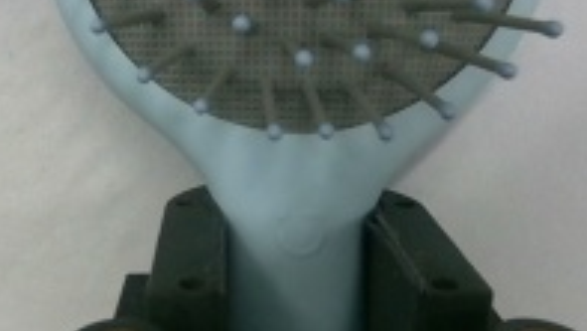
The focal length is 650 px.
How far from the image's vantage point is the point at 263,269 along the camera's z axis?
0.085m

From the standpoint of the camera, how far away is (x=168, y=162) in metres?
0.105

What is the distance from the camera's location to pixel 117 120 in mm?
104

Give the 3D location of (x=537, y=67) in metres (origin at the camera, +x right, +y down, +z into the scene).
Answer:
(0.039, -0.016, 0.110)

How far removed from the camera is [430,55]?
0.084 metres

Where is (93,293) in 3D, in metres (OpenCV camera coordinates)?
(-0.034, 0.022, 0.106)

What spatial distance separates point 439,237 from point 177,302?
0.113 ft

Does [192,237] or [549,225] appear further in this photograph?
[549,225]

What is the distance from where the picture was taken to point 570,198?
0.364 feet

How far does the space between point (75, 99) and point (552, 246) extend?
83mm

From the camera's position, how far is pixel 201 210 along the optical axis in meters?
0.090

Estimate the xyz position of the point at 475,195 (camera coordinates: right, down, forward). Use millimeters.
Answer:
(30, 5, 110)

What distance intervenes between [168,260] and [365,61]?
35 mm

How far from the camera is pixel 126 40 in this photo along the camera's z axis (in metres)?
0.081

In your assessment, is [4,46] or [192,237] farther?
[4,46]

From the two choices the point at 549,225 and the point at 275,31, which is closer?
the point at 275,31

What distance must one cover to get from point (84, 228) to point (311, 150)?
44mm

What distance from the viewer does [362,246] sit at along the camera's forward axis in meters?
0.089

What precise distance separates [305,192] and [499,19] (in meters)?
0.031

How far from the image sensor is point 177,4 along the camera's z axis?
0.081m
